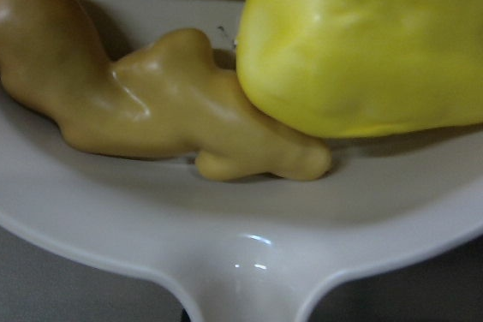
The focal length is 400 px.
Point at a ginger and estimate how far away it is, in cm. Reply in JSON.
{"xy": [162, 101], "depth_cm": 13.3}
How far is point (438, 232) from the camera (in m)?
0.111
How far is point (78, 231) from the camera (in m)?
0.116
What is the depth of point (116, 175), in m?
0.140
